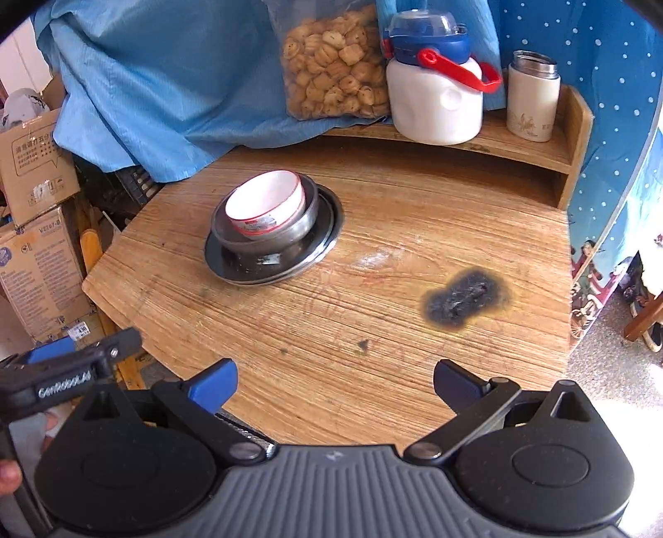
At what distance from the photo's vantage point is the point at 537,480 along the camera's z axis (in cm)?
3.9

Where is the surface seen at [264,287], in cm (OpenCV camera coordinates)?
(-7.7, 0.2, 33.1)

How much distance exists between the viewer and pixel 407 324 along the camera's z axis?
0.270 m

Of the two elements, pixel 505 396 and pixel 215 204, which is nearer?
pixel 505 396

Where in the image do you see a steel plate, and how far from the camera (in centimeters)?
[323,243], 30.8 centimeters

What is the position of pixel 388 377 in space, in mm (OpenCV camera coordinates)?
(45, 76, 246)

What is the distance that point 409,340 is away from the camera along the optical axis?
26.1cm

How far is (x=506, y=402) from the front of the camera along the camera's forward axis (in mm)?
71

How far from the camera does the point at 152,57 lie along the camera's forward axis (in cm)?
36.0

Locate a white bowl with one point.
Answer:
(264,205)

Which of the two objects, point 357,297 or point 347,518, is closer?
point 347,518

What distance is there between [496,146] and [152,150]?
570 mm

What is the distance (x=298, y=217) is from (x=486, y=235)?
0.679ft

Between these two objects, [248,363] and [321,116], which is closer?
[248,363]

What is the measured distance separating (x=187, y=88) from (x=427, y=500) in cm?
64.6

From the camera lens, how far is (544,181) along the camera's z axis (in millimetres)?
341

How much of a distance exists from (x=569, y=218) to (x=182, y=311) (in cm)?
61.9

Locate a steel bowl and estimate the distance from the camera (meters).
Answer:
(291, 231), 0.301 meters

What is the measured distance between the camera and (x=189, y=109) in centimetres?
47.2

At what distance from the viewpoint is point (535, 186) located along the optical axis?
33.9cm
